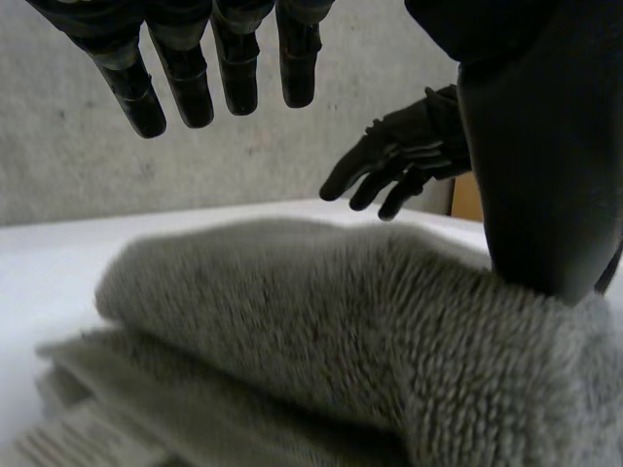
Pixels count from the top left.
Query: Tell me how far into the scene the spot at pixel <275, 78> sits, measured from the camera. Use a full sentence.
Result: Along the camera's viewing axis, the spot at pixel <275, 78> is 29.3 in out.
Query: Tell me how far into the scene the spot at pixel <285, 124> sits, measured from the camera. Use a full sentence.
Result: Along the camera's viewing axis, the spot at pixel <285, 124> is 30.9 in out.
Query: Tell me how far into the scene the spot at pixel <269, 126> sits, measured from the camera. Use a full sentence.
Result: Along the camera's viewing axis, the spot at pixel <269, 126> is 29.9 in out.
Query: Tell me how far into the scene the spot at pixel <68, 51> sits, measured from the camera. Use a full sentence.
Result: Along the camera's viewing axis, the spot at pixel <68, 51> is 20.4 in out.
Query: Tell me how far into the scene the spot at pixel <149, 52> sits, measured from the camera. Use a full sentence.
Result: Along the camera's viewing axis, the spot at pixel <149, 52> is 23.0 in out.
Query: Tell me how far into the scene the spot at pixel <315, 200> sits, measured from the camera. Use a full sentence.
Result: Along the camera's viewing axis, the spot at pixel <315, 200> is 33.5 in out.
